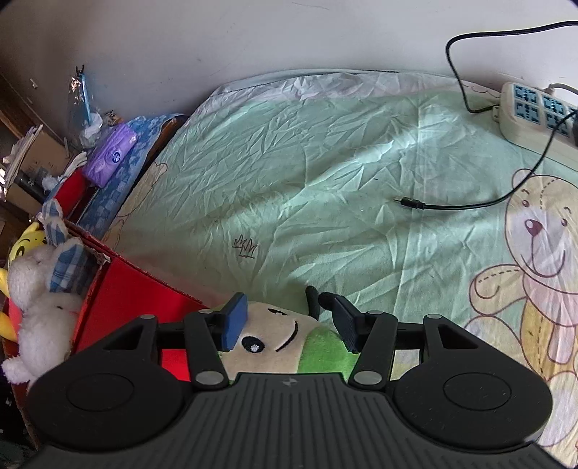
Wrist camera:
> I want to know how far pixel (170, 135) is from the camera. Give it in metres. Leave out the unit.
0.545
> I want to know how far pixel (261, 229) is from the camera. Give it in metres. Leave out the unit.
0.270
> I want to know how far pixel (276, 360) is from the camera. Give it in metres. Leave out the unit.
0.135
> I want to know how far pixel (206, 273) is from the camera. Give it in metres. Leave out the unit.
0.267
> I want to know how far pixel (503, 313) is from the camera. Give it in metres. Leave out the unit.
0.152
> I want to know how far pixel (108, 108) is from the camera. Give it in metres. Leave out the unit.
0.778
